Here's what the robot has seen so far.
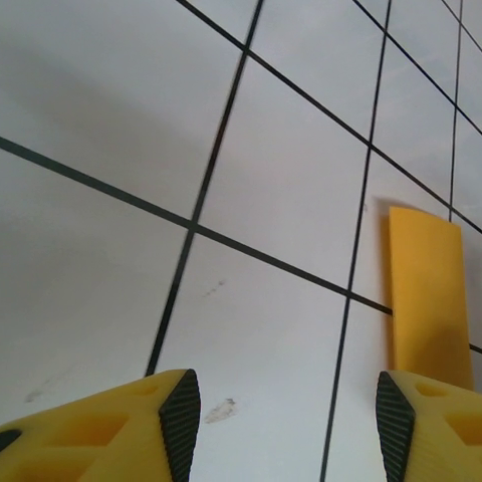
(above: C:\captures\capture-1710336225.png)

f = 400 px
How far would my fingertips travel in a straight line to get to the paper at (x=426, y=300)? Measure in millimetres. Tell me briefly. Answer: Roughly 178 mm.
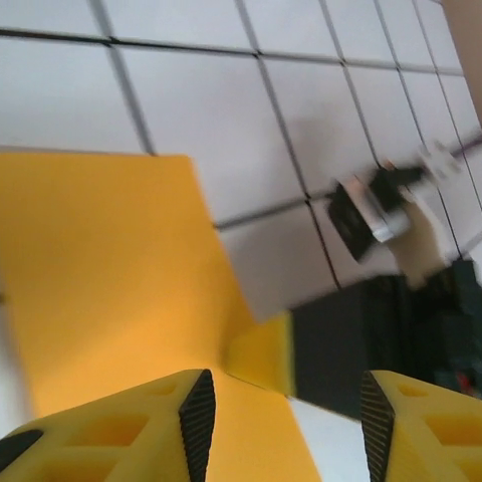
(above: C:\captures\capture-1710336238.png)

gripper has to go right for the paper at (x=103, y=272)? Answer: Nope
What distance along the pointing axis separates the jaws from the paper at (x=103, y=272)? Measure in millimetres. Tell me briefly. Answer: Around 73 mm forward.
